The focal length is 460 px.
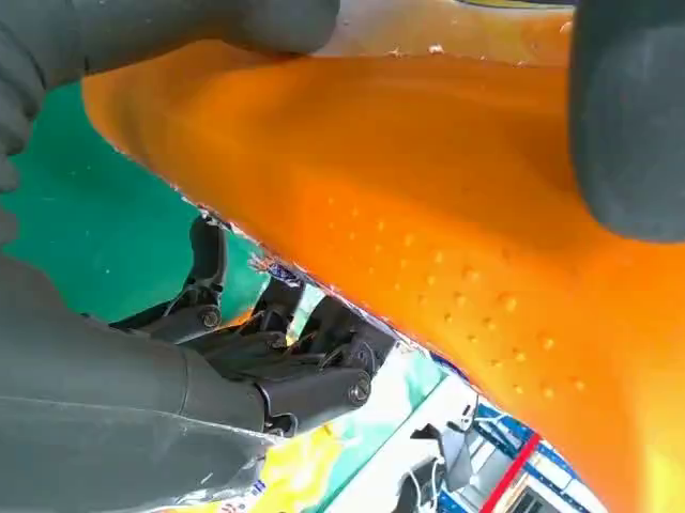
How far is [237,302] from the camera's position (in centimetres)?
35.4

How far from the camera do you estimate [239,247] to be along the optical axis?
1.072 ft

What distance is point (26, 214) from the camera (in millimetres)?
214

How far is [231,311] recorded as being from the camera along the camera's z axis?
353 mm
